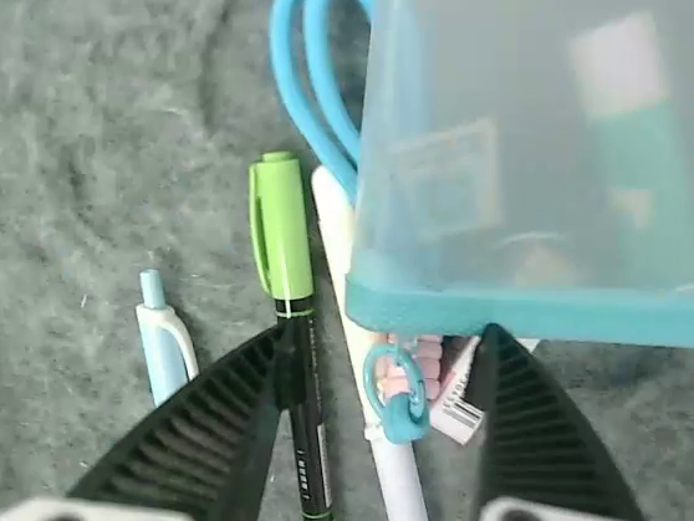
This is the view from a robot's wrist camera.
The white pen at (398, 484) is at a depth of 0.178 meters.
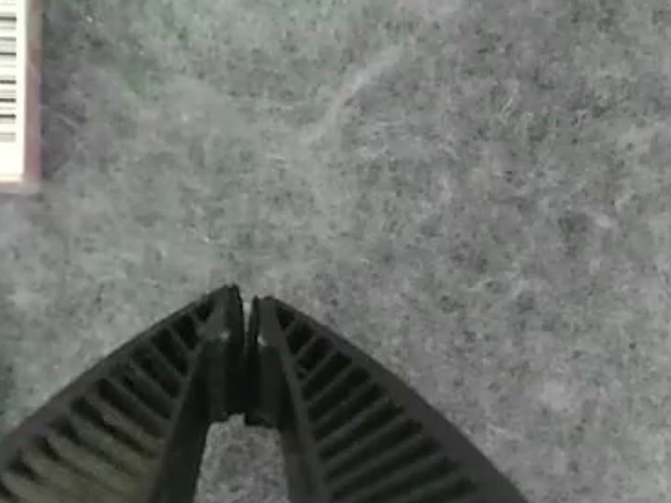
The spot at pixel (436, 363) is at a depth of 0.162 meters.
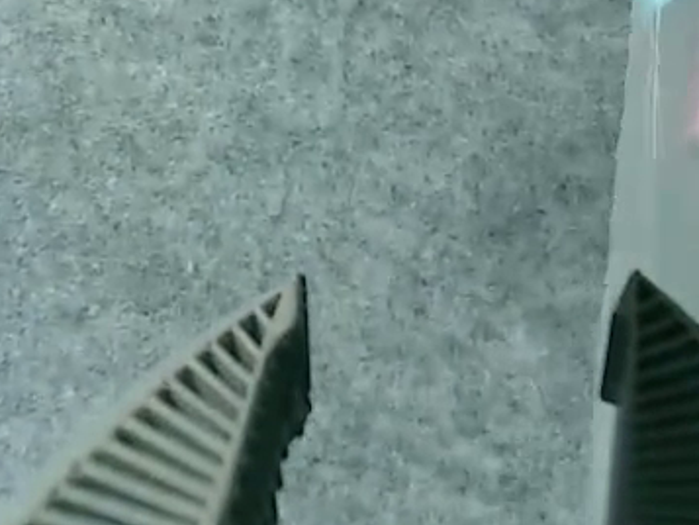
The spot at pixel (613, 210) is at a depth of 0.197 meters.
